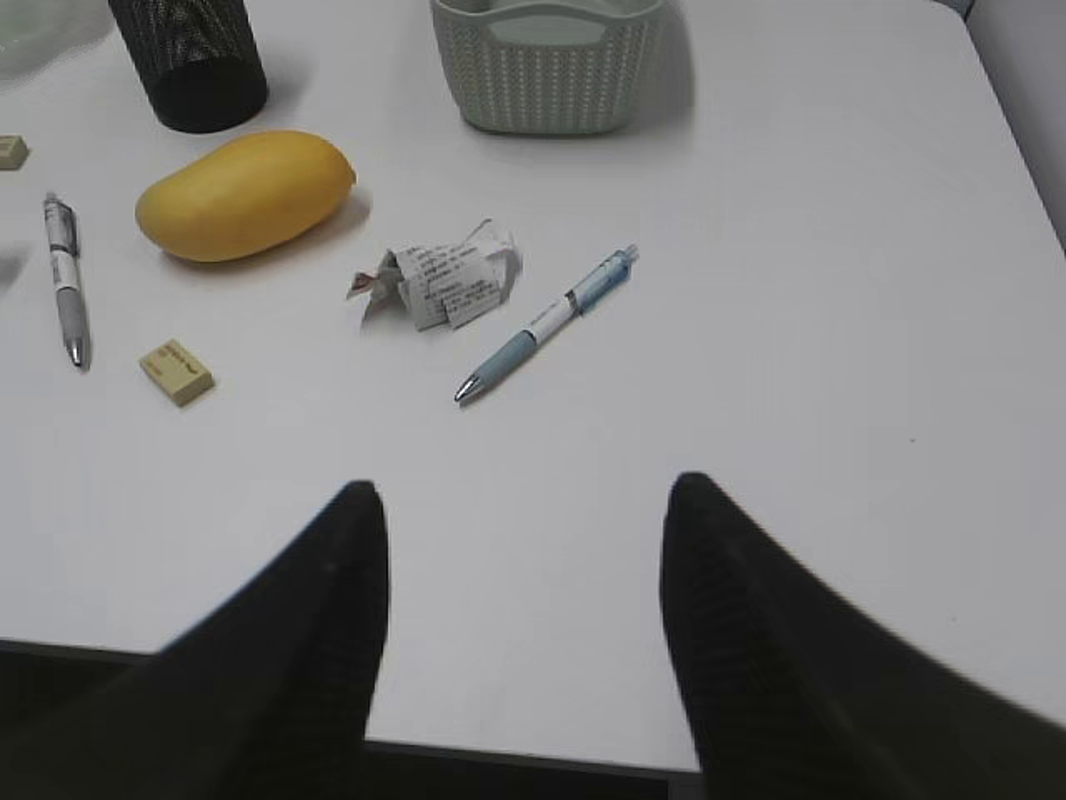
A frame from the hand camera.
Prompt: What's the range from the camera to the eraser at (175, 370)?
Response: The eraser at (175, 370) sits about 40.7 cm away.

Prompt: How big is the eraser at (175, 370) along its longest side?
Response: Around 3.3 cm, longest side.

